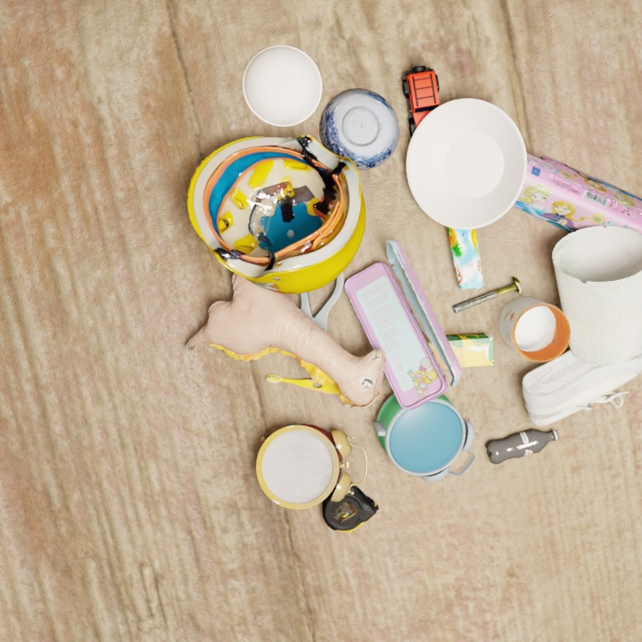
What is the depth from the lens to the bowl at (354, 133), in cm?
114.1
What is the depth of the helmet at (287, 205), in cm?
110.3
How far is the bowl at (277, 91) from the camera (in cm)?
112.5
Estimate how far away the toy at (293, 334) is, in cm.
114.4
